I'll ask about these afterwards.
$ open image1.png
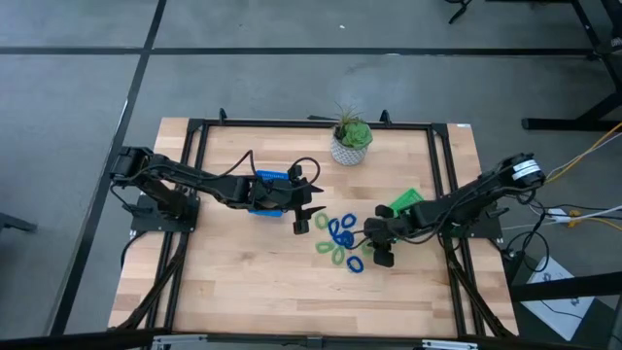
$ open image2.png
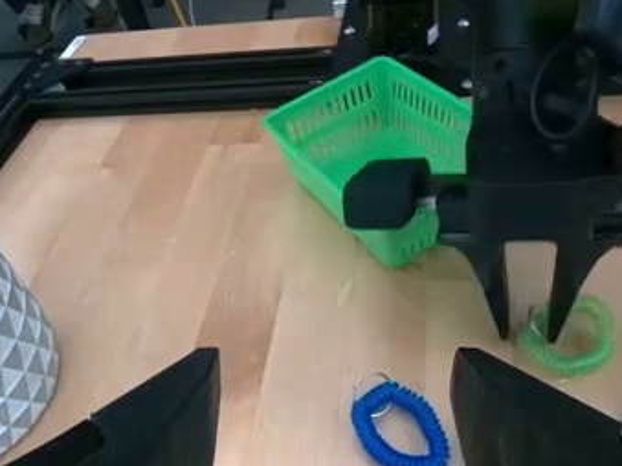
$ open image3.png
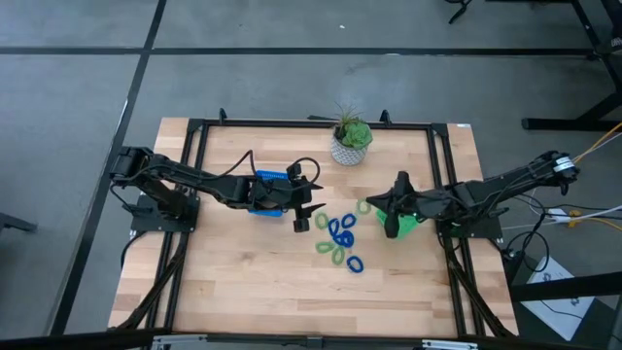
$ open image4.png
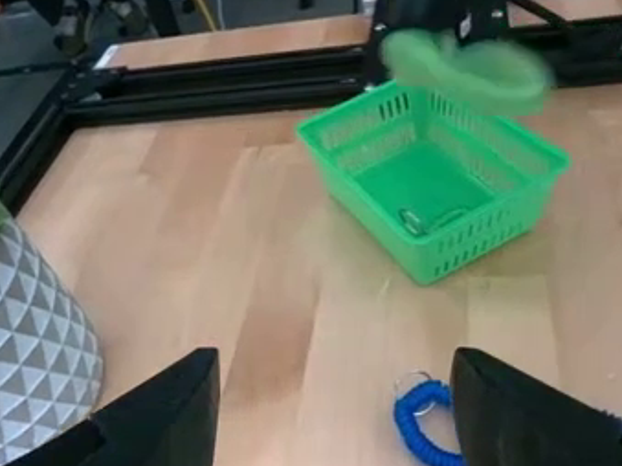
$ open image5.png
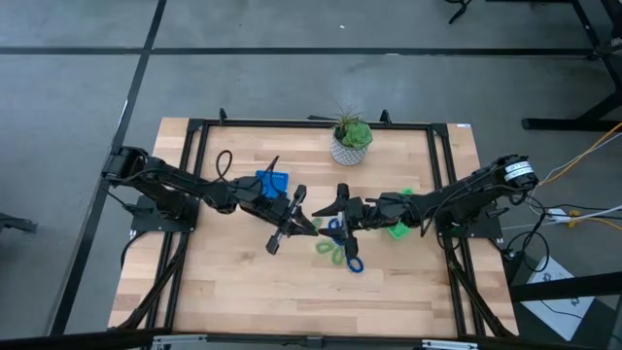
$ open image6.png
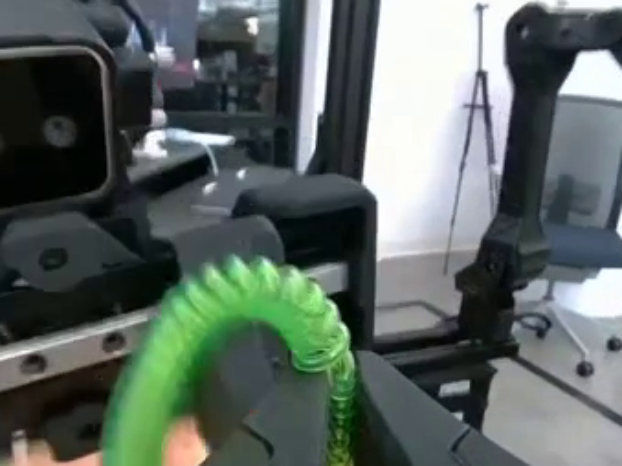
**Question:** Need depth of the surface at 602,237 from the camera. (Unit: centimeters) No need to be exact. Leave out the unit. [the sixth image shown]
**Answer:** 220

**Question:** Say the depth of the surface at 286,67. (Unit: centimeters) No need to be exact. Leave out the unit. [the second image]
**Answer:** 57

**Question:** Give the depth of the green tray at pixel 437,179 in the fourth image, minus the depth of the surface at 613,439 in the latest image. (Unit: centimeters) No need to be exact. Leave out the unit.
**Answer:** -145

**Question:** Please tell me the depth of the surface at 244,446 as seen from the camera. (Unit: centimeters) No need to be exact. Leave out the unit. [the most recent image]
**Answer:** 7

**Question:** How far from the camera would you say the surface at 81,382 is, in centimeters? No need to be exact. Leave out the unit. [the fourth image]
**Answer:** 34

